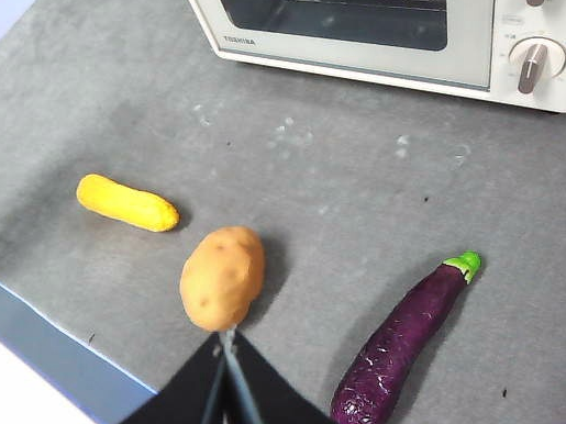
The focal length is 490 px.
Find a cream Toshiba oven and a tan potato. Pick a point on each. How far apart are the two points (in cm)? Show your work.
Cream Toshiba oven: pixel (489, 43), depth: about 36.4 cm
Tan potato: pixel (223, 270), depth: about 39.2 cm
Gap across the image: about 25.7 cm
Depth gap = 39.2 - 36.4 = 2.8 cm
Distance = sqrt(gap across the image^2 + depth gap^2) = sqrt(25.7^2 + 2.8^2) = 25.9 cm
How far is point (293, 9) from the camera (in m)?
0.44
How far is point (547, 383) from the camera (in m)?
0.32
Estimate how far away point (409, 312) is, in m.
0.35
